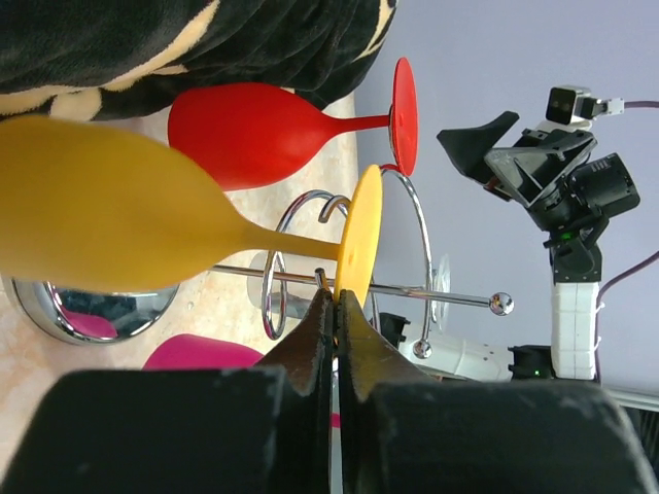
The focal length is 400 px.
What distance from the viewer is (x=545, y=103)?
0.809 m

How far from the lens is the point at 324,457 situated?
0.212 ft

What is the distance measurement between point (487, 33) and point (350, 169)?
38.6 cm

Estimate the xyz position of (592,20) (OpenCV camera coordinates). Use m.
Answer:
(0.478, -0.422, 0.738)

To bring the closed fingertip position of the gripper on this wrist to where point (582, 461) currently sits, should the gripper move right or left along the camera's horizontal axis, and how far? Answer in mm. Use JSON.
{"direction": "right", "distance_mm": 17}

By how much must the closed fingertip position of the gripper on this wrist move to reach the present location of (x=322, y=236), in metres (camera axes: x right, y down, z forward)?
(-0.023, -0.041, 0.614)

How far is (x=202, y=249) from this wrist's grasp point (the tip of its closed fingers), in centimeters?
5.4

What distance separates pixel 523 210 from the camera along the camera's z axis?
2.924ft

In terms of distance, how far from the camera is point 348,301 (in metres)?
0.129

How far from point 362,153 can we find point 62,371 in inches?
30.36

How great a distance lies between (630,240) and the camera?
0.824 metres

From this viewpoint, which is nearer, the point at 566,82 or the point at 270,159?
the point at 270,159

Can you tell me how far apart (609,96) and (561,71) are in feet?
0.328

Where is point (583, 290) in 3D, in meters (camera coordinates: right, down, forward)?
(0.340, 0.059, 0.546)

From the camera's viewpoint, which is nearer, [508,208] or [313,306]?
[313,306]

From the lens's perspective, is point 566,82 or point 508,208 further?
point 508,208

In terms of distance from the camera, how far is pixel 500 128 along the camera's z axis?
0.520 m

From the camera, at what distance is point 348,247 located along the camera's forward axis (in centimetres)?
14.7

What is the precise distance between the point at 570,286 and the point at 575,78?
1.536 ft

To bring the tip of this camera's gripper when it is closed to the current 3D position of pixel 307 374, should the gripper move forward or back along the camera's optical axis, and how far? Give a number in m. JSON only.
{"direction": "back", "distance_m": 0.075}

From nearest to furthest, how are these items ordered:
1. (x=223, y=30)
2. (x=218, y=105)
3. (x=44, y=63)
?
(x=44, y=63) → (x=223, y=30) → (x=218, y=105)

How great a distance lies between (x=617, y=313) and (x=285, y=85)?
0.897 m

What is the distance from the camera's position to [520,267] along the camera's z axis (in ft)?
3.066

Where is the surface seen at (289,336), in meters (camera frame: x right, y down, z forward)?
(-0.011, 0.022, 0.099)

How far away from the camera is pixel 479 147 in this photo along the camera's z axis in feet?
1.703

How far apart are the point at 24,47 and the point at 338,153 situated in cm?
68.9

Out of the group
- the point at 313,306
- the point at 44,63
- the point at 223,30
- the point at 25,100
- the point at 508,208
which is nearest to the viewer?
the point at 313,306
